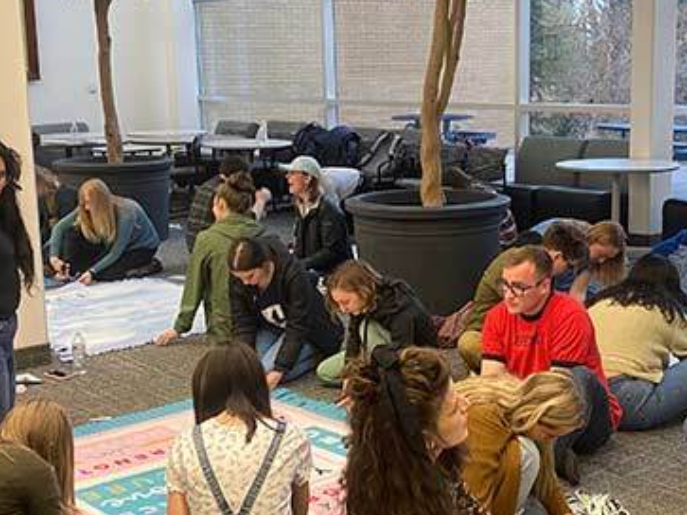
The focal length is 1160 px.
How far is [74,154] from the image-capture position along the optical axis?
12.7 meters

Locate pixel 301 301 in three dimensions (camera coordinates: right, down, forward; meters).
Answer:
(-0.20, 0.21, 5.66)

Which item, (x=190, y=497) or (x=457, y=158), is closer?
(x=190, y=497)

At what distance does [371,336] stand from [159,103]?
1081 cm

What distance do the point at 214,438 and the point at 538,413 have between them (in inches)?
34.0

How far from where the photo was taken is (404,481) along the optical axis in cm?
250

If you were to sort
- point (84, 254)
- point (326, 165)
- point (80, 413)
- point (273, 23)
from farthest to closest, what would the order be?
point (273, 23) > point (326, 165) > point (84, 254) > point (80, 413)

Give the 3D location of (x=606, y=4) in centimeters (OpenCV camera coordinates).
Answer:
(233, -223, 1014)

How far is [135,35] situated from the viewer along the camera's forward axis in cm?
1513

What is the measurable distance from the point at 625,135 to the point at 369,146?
2.59 metres

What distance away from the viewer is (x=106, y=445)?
4856 mm

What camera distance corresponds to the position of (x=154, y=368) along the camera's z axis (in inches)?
239

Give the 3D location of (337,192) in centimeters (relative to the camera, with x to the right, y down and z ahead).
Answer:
(-4, -50, 884)

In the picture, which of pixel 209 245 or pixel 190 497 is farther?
pixel 209 245

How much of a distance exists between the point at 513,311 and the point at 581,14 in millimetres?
6659

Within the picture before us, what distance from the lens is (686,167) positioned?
9329mm

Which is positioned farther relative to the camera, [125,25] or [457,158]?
[125,25]

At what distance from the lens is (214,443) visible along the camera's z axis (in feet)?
9.85

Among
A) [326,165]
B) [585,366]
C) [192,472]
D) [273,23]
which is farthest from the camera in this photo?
[273,23]

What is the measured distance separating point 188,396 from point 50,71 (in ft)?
31.9

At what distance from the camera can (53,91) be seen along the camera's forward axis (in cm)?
1441

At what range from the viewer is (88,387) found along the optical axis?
5765 millimetres

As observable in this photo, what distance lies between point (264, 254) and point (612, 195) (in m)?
4.04
